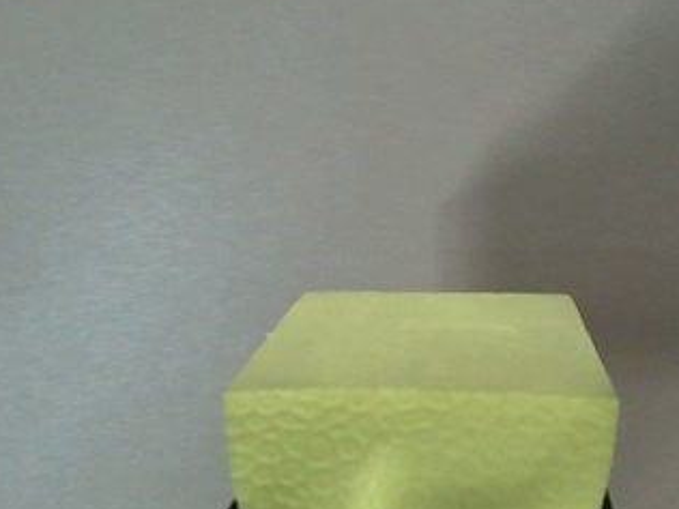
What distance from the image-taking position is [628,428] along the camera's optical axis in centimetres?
23.6

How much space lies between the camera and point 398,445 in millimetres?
124

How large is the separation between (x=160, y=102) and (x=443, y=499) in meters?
0.156

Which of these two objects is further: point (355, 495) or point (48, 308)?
point (48, 308)

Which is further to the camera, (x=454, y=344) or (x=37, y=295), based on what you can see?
(x=37, y=295)

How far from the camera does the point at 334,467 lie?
127 millimetres

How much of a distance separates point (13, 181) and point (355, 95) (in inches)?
4.13

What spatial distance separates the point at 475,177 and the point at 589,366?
0.339 feet

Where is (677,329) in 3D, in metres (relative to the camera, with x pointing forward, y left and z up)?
(0.225, -0.096, -0.022)

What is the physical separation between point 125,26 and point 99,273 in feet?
0.239

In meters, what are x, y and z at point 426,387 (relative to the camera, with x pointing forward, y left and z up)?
(0.123, -0.013, -0.019)

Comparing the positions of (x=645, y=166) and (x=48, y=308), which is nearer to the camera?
(x=645, y=166)

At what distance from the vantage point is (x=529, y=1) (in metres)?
0.211

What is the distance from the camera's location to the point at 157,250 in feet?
0.838

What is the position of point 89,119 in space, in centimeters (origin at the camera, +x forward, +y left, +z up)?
(24.9, 7.0, 3.9)

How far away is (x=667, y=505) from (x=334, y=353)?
153mm

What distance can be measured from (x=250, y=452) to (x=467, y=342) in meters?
0.040

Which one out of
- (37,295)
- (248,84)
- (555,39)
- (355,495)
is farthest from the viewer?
(37,295)

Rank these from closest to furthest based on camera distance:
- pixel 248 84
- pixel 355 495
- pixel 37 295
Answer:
1. pixel 355 495
2. pixel 248 84
3. pixel 37 295

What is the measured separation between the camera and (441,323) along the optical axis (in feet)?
0.500

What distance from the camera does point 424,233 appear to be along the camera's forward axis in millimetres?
235

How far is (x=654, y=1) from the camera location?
0.203 metres

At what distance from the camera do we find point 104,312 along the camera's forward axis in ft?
0.869
